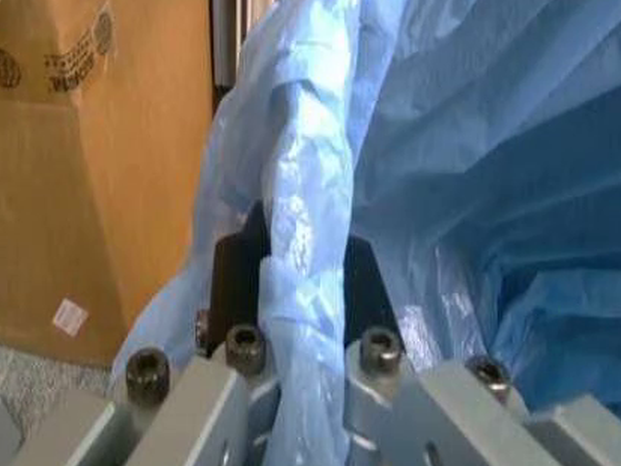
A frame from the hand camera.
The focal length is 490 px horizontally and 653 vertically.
**Please report the distance between the lens and the surface at (454,56).**
203 mm

**Please tell me the depth of the surface at (59,218) as seen from the camera.**
407 mm

**How far off is the surface at (373,366) from whoever took this picture?**
91 mm

**Tell me the distance from the viewpoint to the surface at (205,89).**
643 mm

**From this vantage point, how far off is the surface at (296,161)?**
101 mm

